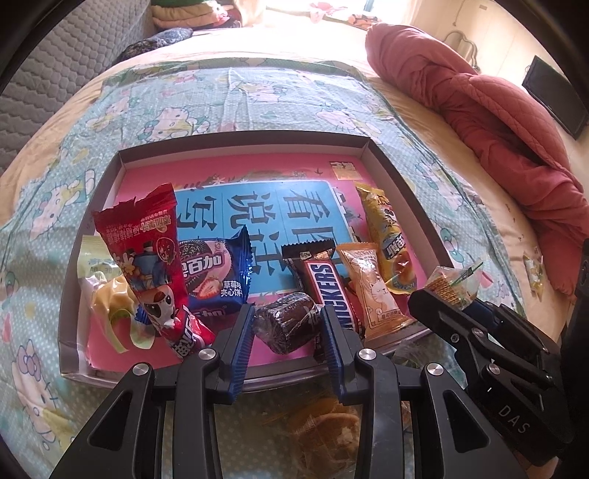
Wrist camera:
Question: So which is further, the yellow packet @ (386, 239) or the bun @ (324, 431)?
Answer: The yellow packet.

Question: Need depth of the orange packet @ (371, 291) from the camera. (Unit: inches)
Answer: 5.6 in.

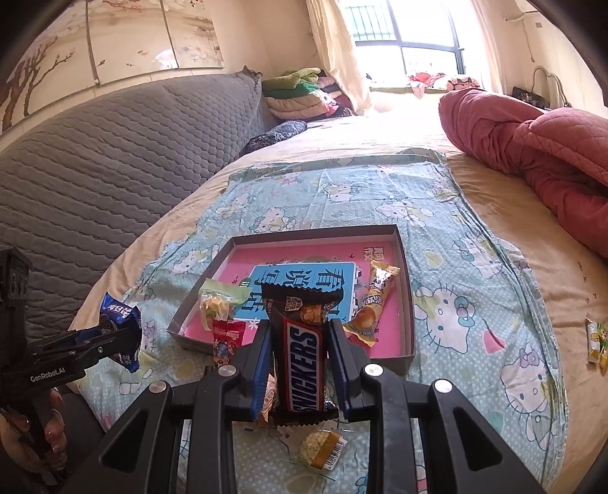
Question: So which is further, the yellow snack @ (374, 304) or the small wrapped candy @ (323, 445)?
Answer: The yellow snack.

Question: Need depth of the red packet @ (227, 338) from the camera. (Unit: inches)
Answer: 8.7 in.

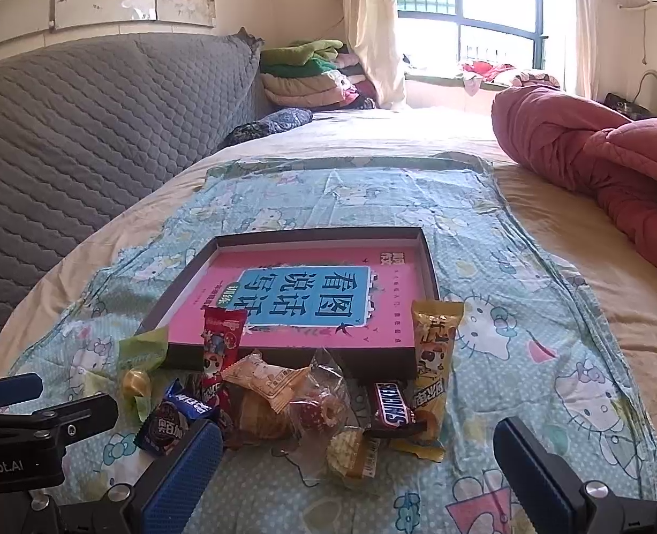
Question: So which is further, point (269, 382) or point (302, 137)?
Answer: Point (302, 137).

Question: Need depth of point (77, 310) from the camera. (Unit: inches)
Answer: 15.8 in.

